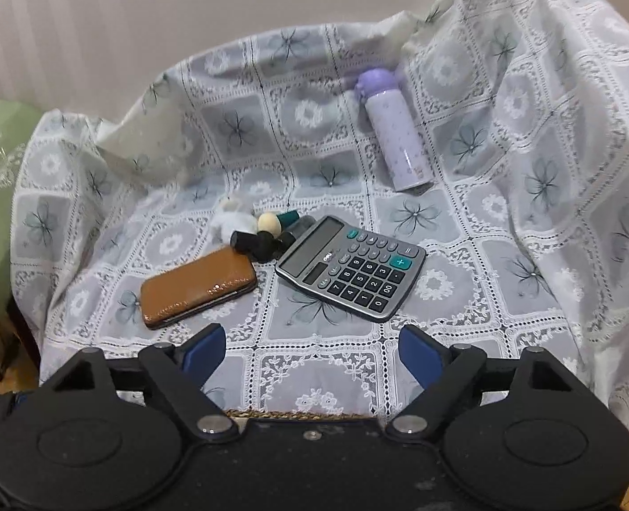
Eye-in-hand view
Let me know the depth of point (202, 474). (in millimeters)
44
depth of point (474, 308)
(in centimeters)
30.3
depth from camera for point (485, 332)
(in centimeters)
28.1
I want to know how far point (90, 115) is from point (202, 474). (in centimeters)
75.2
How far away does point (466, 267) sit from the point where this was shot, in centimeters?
34.1
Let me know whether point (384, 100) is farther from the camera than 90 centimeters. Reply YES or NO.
NO.
